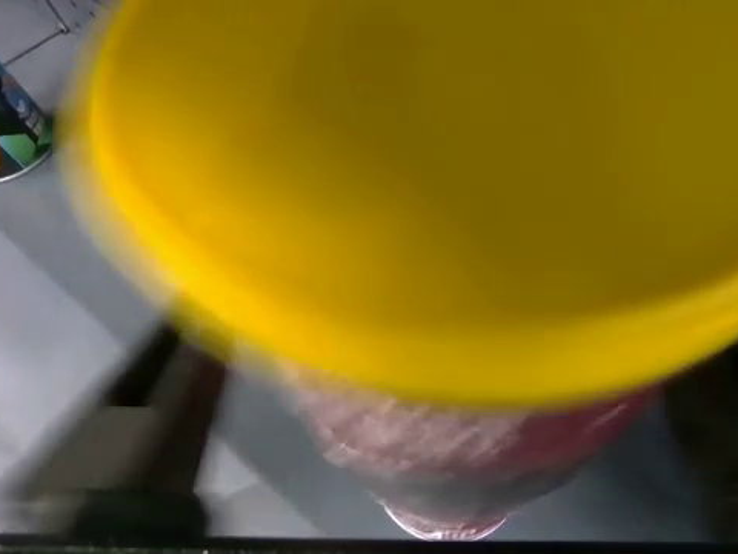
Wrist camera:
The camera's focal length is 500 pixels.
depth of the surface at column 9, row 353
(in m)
Estimated at 0.285m.
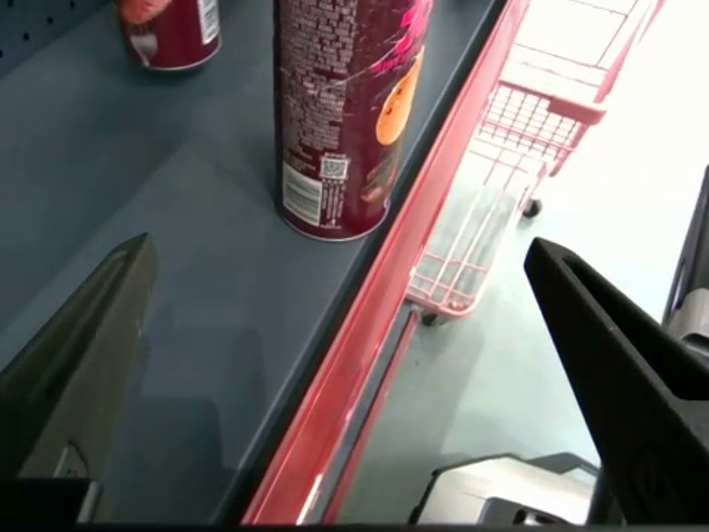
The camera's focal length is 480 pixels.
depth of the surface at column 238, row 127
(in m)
Estimated at 0.308m.
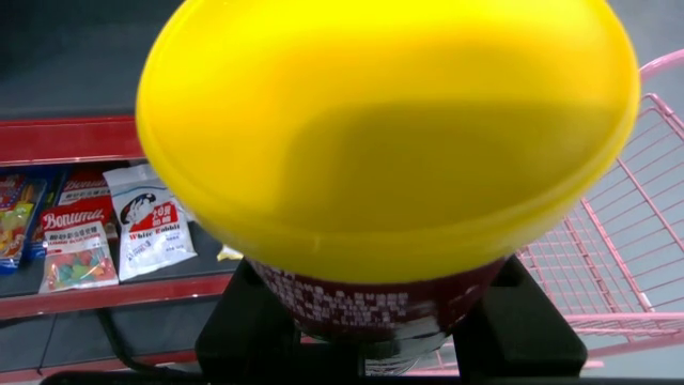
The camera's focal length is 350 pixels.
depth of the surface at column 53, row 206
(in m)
Estimated at 0.676m.
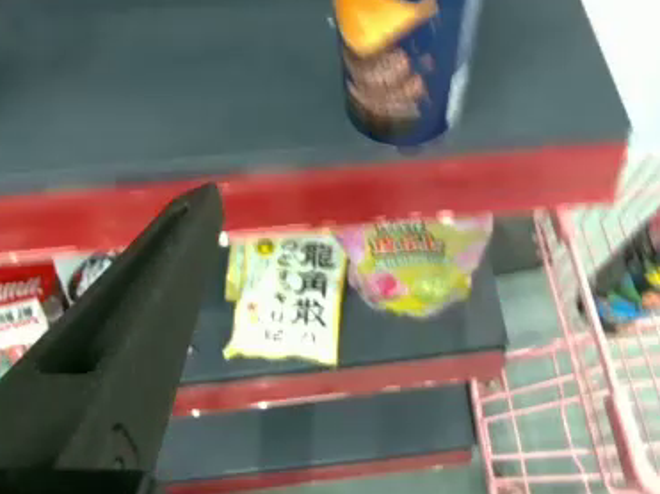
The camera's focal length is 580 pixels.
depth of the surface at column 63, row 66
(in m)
Estimated at 0.374m.
